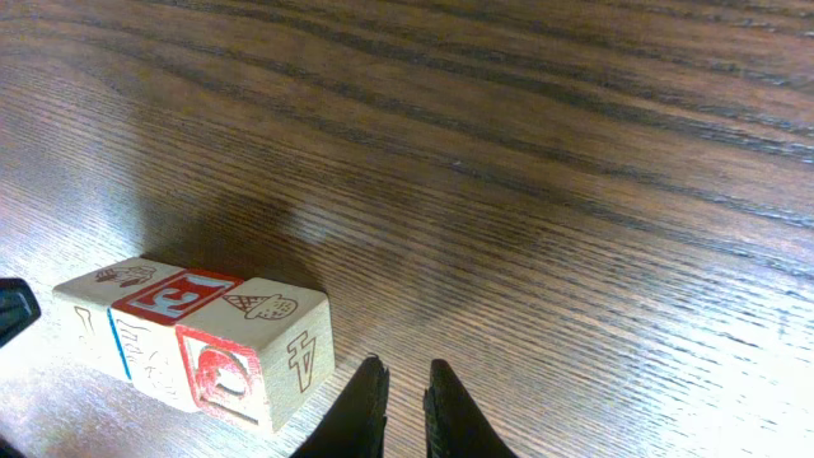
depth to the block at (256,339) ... 4 inches
